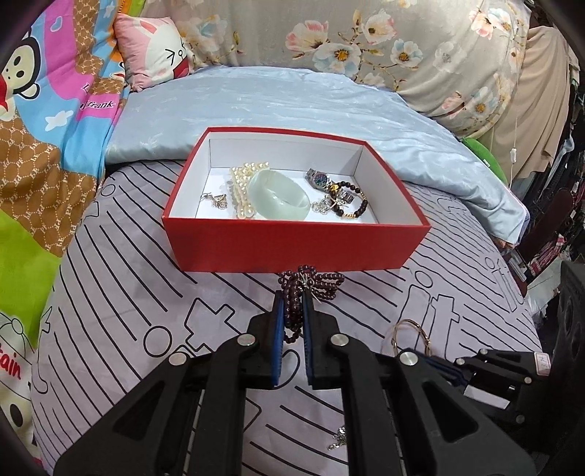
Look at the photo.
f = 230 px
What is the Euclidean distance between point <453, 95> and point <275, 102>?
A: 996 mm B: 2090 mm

A

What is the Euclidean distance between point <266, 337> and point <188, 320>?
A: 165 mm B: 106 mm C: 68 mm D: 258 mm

B

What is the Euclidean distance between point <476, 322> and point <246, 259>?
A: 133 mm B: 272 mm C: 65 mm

B

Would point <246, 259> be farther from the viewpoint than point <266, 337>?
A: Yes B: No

A

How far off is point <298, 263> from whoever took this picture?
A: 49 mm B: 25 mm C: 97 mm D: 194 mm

D

